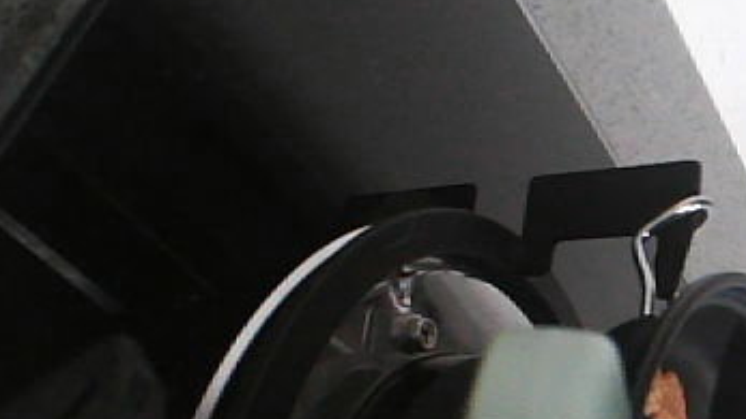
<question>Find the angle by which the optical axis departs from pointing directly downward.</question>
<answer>about 53°</answer>
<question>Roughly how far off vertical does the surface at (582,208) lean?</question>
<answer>about 5°</answer>
